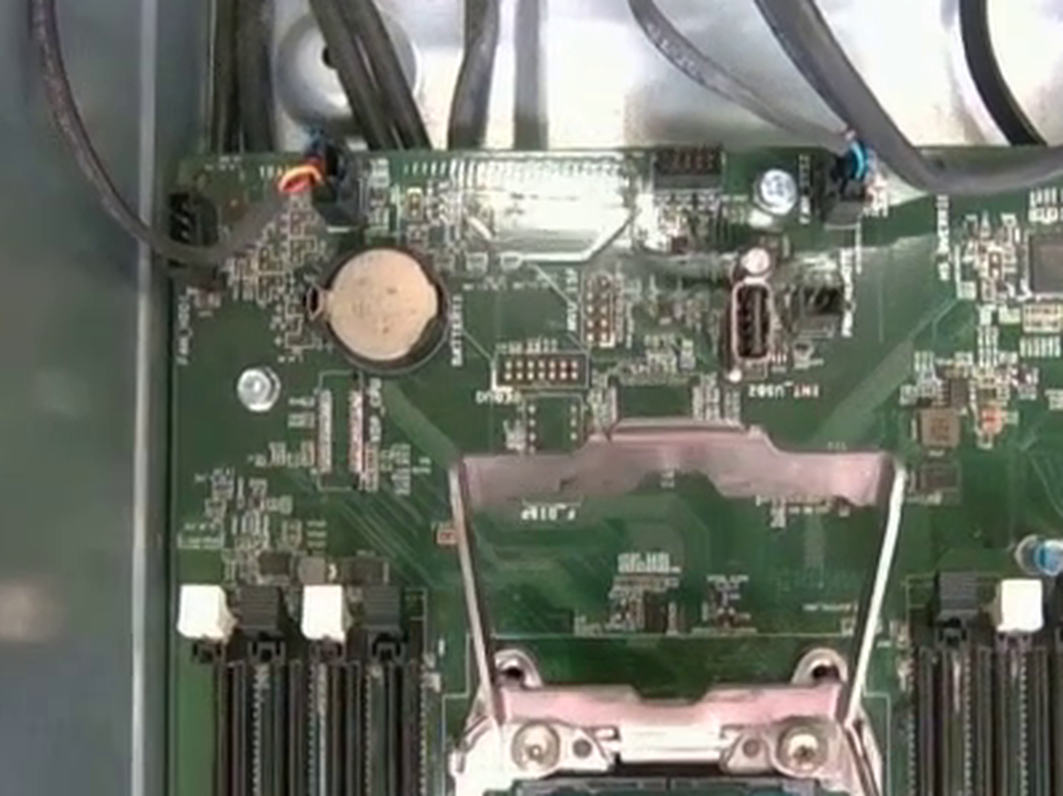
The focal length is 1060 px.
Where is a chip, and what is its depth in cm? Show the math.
Location: (1059, 254)
Opposite edges: (1059, 230), (1059, 296)
Size in the image = 296 - 230 = 66 px
Real size ≈ 1.2 cm
Depth = focal length * real size / size in the image = 1060 * 1.2 / 66 = 19.3 cm
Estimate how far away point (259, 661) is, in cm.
18.2
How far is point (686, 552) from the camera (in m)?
0.191
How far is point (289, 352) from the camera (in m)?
0.193
